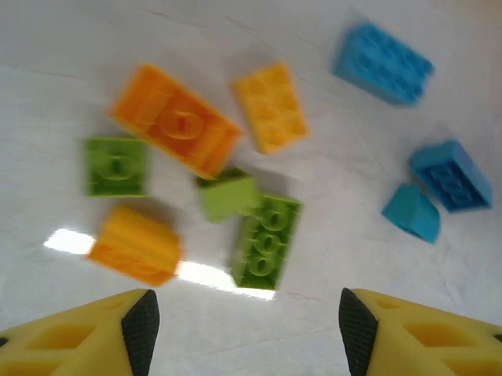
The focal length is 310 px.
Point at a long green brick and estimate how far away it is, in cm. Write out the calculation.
Location: (267, 231)
Endpoints: (250, 287), (278, 196)
Apparent span = √((278 - 250)² + (287 - 196)²) = 95 px
Actual span ≈ 6.4 cm
Distance = focal length · actual span / apparent span = 310 · 6.4 / 95 = 20.9 cm
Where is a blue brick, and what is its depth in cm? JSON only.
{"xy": [375, 62], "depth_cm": 19.5}
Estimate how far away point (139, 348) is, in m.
0.08
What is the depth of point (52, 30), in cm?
15.8
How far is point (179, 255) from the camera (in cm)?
17.4
